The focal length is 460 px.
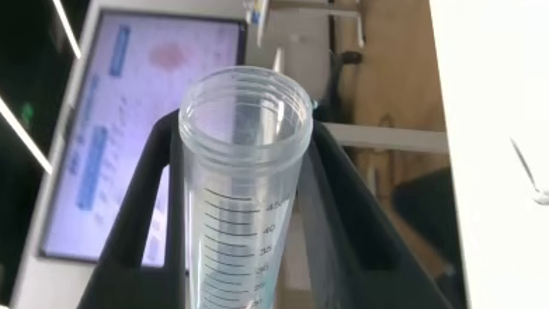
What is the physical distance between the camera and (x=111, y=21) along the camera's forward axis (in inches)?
125.45

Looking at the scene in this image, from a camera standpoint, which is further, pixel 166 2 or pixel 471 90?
pixel 166 2

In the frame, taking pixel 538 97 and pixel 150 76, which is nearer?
pixel 538 97

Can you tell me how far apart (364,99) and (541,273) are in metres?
2.768

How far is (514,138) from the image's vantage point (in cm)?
31.1

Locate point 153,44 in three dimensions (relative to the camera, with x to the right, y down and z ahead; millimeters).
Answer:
(-877, -800, 3179)

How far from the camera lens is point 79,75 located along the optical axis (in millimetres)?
2999

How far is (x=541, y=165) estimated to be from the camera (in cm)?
28.5

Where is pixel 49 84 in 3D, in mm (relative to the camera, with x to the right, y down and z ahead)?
(-2266, -704, 4271)

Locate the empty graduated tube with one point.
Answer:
(242, 205)

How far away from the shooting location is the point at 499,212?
32.1 centimetres

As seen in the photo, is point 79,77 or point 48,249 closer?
point 48,249

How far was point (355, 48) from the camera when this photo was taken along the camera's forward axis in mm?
3216

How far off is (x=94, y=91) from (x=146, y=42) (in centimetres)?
53.1

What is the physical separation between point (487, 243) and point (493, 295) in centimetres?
3.3

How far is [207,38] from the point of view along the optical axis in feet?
10.719

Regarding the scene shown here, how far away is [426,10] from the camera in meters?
2.195

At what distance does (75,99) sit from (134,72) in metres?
0.449
